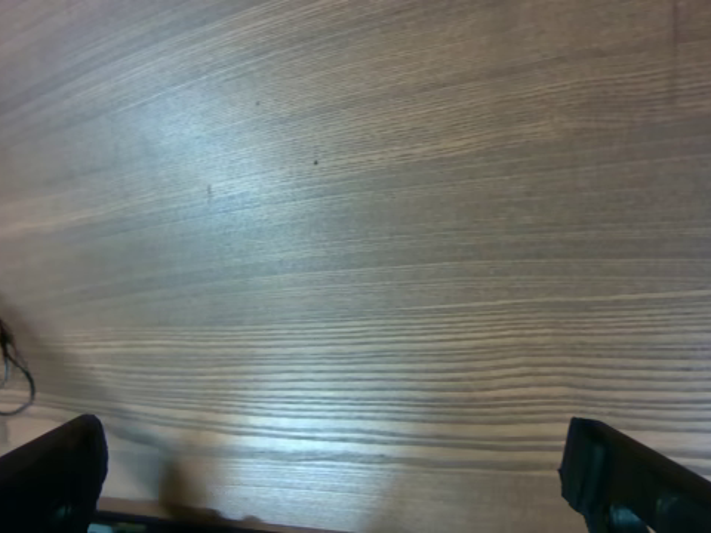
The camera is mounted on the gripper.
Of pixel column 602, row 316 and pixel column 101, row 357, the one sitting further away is pixel column 101, row 357.
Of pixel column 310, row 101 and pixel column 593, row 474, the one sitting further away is pixel column 310, row 101.
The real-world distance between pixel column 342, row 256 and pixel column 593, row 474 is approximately 13 inches.
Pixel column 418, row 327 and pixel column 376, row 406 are 3 inches apart.
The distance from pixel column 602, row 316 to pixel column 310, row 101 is 11 inches.
